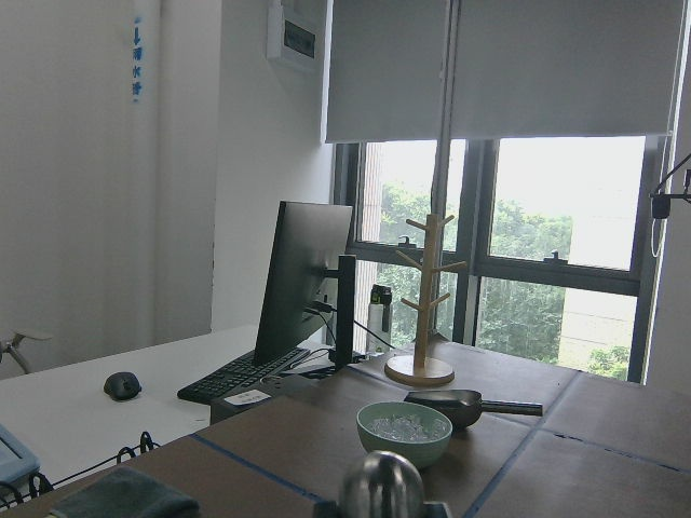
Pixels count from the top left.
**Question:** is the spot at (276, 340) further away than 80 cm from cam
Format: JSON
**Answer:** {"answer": true}

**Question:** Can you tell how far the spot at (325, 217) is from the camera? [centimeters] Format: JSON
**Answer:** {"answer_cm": 117.6}

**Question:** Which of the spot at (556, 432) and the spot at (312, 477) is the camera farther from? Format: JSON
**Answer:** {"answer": "spot at (556, 432)"}

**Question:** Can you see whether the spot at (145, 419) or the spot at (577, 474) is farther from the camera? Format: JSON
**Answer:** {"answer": "spot at (145, 419)"}

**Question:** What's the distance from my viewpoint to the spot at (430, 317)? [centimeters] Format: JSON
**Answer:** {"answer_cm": 114.1}

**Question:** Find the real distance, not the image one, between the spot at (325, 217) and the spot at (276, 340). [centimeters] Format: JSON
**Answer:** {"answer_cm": 32.2}

